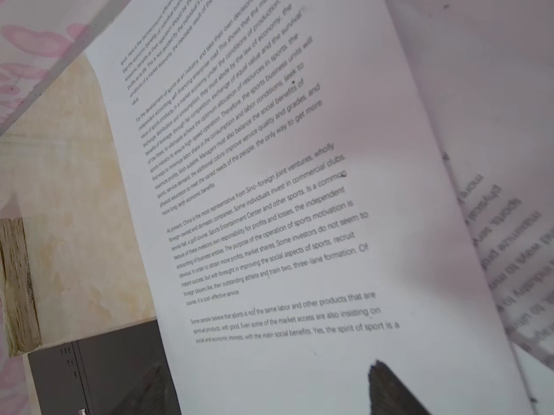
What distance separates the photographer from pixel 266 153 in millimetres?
160

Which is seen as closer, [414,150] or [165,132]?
[414,150]

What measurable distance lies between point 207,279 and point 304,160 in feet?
0.341

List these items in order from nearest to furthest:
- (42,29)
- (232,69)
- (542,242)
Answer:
(542,242), (232,69), (42,29)

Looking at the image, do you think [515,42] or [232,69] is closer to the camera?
[515,42]

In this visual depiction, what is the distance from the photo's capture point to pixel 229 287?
0.610ft

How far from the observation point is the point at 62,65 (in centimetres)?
33.9

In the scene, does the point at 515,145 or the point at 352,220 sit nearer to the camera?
the point at 515,145

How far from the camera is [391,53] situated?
12.1 centimetres

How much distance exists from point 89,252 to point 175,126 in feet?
0.644

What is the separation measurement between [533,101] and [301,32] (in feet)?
0.311

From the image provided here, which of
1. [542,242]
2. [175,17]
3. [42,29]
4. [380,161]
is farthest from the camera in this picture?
[42,29]

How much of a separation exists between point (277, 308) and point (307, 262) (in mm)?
34

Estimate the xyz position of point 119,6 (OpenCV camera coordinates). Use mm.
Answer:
(-138, -164, 253)

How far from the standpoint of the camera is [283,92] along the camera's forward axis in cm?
15.0

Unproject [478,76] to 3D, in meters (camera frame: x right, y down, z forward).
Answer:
(0.070, -0.043, 0.106)

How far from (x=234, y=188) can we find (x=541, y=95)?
0.136 metres

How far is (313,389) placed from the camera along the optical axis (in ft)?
0.510

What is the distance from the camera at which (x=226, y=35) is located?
0.168m

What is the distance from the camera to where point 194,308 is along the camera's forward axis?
20.8cm

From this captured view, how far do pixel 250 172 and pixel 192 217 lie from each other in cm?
6.0

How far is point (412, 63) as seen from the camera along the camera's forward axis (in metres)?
0.117

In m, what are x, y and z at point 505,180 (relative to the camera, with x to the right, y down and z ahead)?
(0.078, -0.009, 0.104)
